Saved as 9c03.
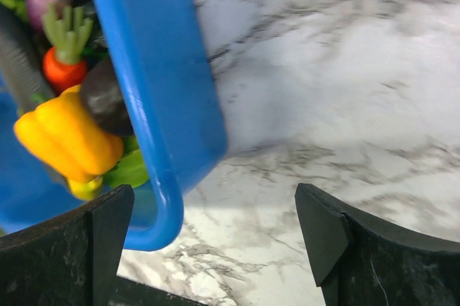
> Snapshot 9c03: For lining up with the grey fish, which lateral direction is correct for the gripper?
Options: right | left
left
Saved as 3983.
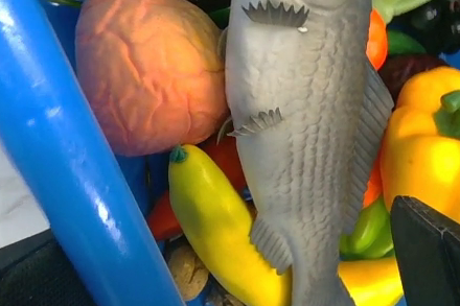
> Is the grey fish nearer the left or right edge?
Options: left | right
right
